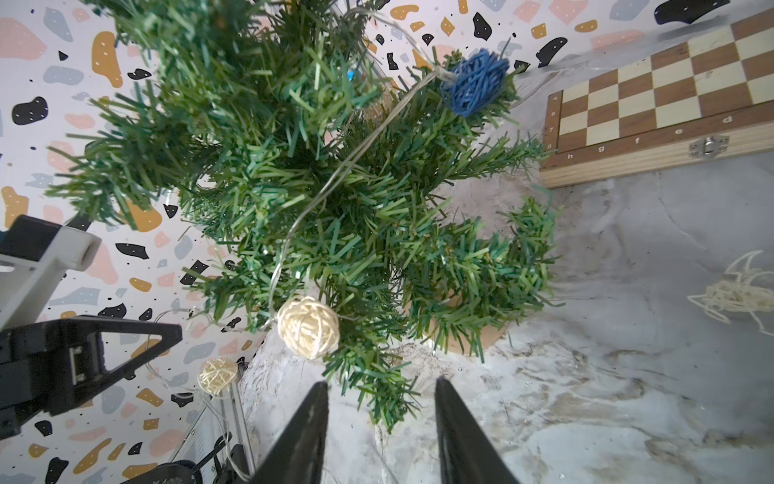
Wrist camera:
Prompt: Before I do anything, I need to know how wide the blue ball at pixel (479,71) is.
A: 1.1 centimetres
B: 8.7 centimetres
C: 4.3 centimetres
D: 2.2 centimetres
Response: D

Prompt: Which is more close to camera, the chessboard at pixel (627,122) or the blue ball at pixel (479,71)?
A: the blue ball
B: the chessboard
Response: A

